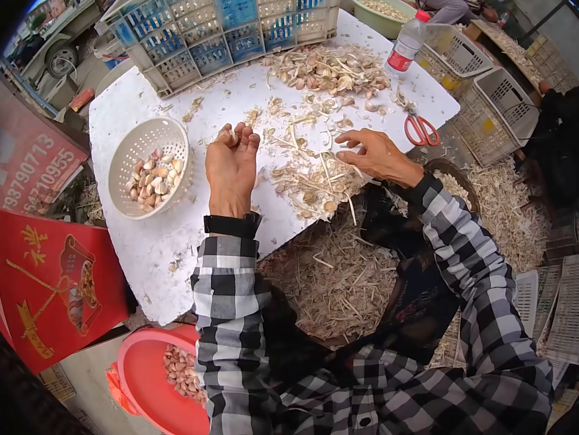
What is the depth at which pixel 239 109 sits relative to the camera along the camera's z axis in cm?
44.6

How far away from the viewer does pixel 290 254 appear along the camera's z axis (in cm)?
67.4

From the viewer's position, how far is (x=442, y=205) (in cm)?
25.1

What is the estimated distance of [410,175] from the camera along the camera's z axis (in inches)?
10.79

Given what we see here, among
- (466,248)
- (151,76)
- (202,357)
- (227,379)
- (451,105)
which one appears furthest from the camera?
(451,105)

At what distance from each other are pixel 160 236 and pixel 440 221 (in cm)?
48.8

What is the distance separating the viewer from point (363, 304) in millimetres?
640

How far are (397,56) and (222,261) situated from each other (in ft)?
1.928

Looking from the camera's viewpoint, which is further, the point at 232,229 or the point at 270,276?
the point at 270,276

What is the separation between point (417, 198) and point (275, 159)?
27.0 cm

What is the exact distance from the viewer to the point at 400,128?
17.42 inches

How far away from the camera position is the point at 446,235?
0.827 feet

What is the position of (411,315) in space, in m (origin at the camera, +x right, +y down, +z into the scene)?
(0.214, 0.177, 0.326)

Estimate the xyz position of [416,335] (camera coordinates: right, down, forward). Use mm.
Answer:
(231, 222, 322)

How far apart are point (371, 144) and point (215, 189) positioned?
23.4 centimetres

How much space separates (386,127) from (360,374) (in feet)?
1.712

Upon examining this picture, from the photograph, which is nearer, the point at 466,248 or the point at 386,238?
the point at 466,248

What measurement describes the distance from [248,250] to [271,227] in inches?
5.79

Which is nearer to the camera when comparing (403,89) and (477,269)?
(477,269)

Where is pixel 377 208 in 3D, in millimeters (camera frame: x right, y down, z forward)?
(270, -28, 648)

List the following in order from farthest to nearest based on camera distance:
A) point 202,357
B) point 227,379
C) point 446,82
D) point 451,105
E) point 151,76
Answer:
point 446,82 > point 451,105 > point 151,76 > point 202,357 > point 227,379

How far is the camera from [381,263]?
2.150 feet

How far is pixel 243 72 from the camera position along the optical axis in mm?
460
